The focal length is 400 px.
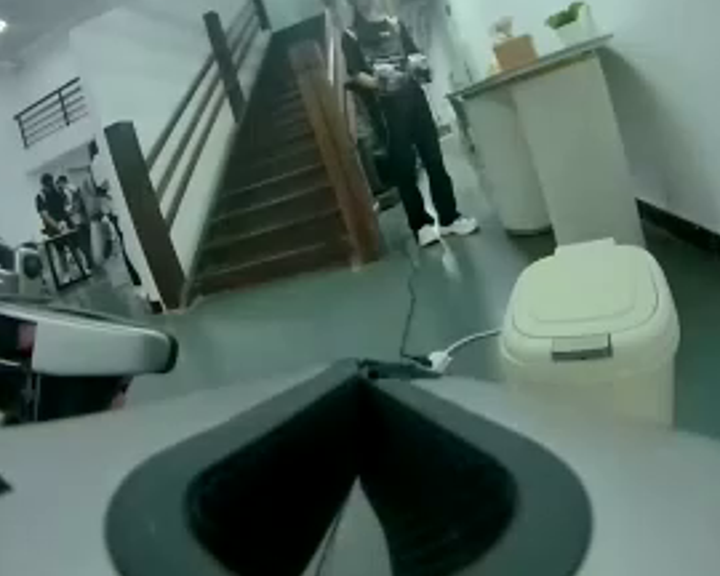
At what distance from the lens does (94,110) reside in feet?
7.234

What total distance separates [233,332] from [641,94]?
2.110 metres

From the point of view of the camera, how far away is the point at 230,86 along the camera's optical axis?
142.34 inches

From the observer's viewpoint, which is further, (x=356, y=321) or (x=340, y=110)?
(x=340, y=110)

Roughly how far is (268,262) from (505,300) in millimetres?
1618

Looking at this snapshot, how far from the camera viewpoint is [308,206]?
2771 mm

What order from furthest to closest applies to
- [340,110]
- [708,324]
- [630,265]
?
[340,110]
[708,324]
[630,265]

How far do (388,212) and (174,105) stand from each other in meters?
2.061

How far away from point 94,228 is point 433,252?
11.344 ft

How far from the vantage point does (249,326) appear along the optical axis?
82.17 inches

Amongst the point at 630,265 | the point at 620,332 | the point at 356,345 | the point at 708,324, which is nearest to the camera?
the point at 620,332

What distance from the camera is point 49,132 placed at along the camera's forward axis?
366.2 centimetres

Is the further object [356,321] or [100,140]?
[100,140]

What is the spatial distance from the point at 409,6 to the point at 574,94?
11.768 ft

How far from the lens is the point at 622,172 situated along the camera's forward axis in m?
1.107

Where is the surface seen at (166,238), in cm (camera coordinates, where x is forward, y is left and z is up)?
(263.4, 133.4, 28.8)

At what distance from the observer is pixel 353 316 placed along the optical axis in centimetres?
181.5

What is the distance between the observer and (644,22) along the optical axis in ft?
3.058

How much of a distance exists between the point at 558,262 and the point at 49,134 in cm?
514.4

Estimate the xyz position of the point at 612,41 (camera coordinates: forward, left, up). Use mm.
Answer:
(1170, -977, 864)

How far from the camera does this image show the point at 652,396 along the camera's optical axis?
446 mm

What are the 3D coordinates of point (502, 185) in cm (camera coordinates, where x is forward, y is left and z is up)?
(186.7, -70.5, 47.6)

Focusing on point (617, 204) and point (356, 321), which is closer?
point (617, 204)
